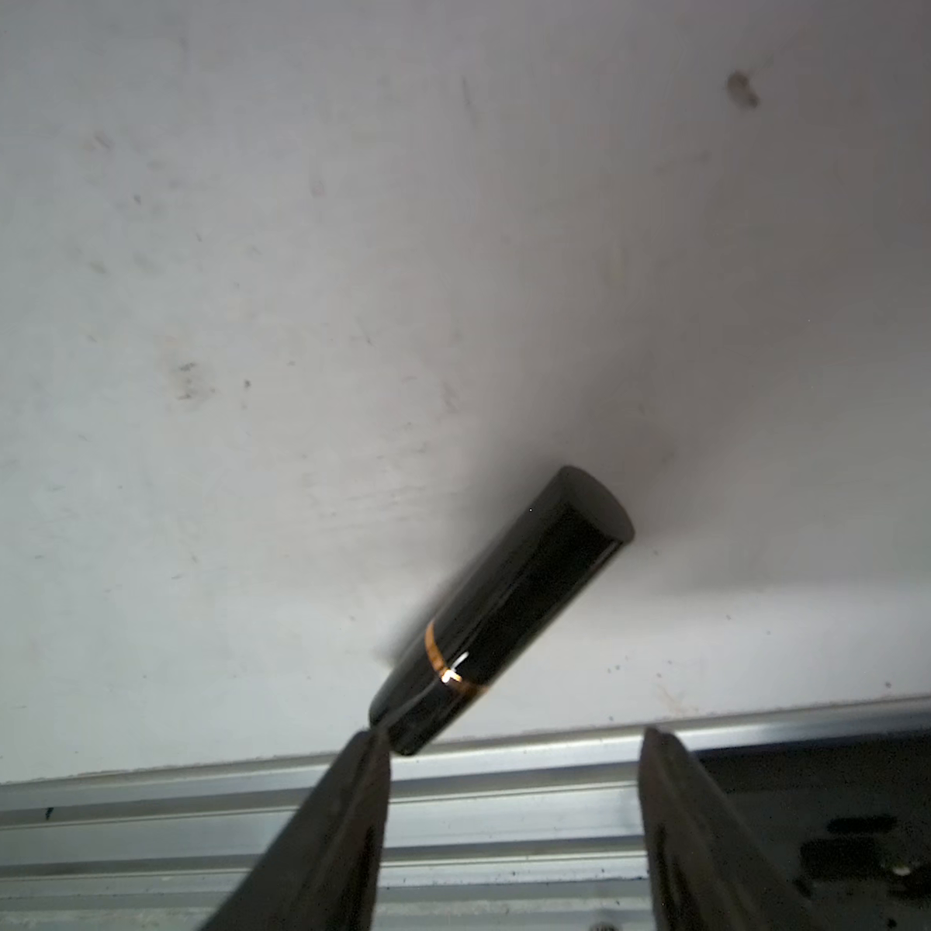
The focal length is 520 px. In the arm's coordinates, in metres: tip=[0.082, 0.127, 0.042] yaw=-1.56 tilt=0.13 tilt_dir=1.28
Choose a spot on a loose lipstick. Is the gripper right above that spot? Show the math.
Loose lipstick: at (502, 607)
Spot straight below the gripper: (520, 673)
Gap right in the picture ≈ -0.005 m
Gap up in the picture ≈ 0.016 m
Picture right, in the arm's axes = (cos(yaw), sin(yaw)) = (cos(-1.56), sin(-1.56)) = (0.011, -1.000)
Picture up, in the arm's axes = (-sin(yaw), cos(yaw)) = (1.000, 0.011)
Move = gap right × picture right + gap up × picture up = -0.005 × (0.011, -1.000) + 0.016 × (1.000, 0.011) = (0.016, 0.005) m
Target = tip + move = (0.082, 0.127) + (0.016, 0.005) = (0.098, 0.132) m
Distance to move = √(0.016² + 0.005²) = 0.017 m
Lined up (within 0.02 m)? 0.017 < 0.02, so yes
